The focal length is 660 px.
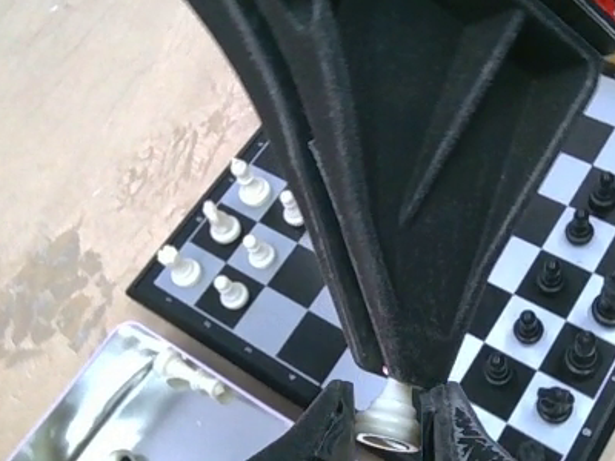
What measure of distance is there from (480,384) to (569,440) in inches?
2.05

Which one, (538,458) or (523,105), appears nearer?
(523,105)

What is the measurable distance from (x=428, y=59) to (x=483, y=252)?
4.1cm

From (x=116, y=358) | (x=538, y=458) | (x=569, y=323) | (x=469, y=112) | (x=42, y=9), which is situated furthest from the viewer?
(x=42, y=9)

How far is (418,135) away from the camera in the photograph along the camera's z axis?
0.434 feet

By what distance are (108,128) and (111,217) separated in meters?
0.080

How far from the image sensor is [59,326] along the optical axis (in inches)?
17.47

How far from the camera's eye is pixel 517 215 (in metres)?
0.139

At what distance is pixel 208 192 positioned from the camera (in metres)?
0.441

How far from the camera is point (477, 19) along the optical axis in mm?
132

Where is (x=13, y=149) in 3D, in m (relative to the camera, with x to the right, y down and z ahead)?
(-0.210, -0.057, 0.538)

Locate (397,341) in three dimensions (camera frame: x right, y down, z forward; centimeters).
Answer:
(1.8, 2.3, 13.2)

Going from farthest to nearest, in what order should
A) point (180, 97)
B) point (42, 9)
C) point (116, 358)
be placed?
point (42, 9), point (180, 97), point (116, 358)

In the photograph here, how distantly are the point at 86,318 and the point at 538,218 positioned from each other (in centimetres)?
28.4

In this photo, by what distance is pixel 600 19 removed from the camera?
0.413 feet

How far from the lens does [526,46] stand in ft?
0.437

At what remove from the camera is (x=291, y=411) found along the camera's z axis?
35.9 centimetres

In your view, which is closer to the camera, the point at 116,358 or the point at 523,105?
the point at 523,105

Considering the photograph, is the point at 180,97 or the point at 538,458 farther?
the point at 180,97

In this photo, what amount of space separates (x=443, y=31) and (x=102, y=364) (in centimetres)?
29.2

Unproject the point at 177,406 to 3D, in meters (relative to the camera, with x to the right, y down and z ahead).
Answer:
(-0.071, 0.100, 0.386)

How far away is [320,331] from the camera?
36.8 cm

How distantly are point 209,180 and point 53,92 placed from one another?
17.0cm
